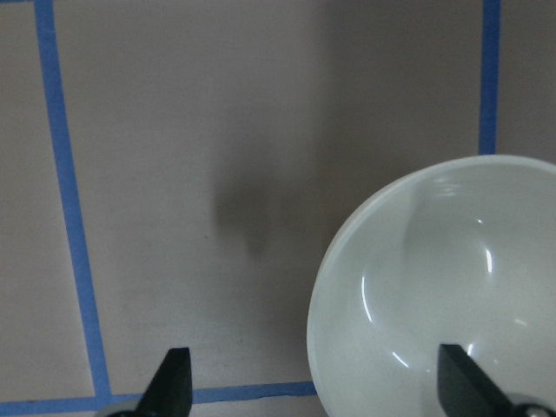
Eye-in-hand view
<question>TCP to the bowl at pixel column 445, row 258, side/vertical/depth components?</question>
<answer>0.084m right; 0.020m up; 0.080m forward</answer>
